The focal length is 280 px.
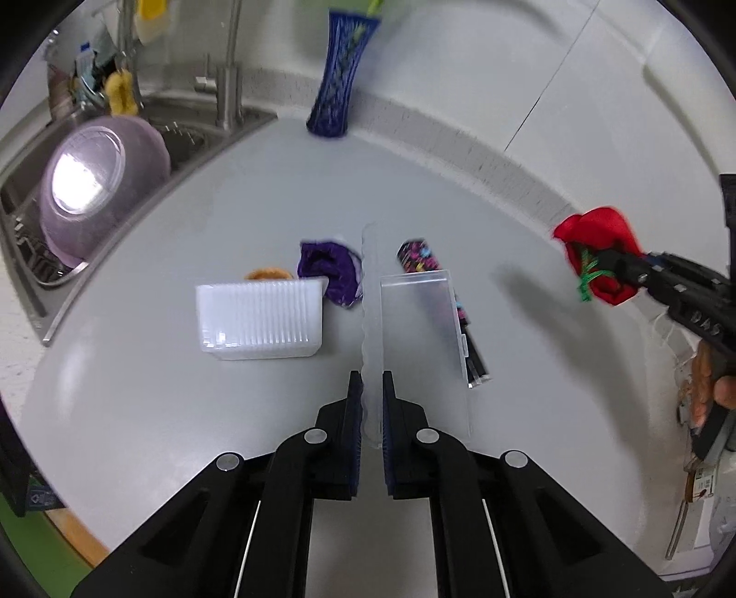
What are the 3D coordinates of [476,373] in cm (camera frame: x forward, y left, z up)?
(19.6, -7.8, -4.5)

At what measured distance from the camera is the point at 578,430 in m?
0.211

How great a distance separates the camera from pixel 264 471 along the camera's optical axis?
2.60 inches

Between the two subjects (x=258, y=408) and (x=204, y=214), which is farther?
(x=204, y=214)

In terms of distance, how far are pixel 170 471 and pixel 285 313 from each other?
12.7cm

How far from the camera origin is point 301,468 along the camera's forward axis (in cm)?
6.1

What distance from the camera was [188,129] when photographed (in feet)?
0.903

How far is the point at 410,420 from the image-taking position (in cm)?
8.5

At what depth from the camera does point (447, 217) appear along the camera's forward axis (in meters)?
0.292

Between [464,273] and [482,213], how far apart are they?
11.5 centimetres

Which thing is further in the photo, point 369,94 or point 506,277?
point 369,94

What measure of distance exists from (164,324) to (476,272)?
0.899 feet

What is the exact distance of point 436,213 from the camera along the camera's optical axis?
29.0 centimetres

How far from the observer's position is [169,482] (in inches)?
4.56

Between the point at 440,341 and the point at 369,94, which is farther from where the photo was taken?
the point at 369,94

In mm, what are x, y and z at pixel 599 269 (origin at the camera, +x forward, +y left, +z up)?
(137, -147, 28)

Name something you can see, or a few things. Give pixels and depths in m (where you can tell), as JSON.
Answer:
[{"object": "pale grey worktop", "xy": [138, 414], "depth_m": 0.128}, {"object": "lilac plastic bowl", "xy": [101, 184]}, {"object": "blue lattice vase", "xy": [338, 78], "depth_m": 0.240}, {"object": "crumpled purple cloth pouch", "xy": [329, 272]}, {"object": "white ribbed plastic tray", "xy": [260, 318], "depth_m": 0.141}]

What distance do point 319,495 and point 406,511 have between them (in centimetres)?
12.3
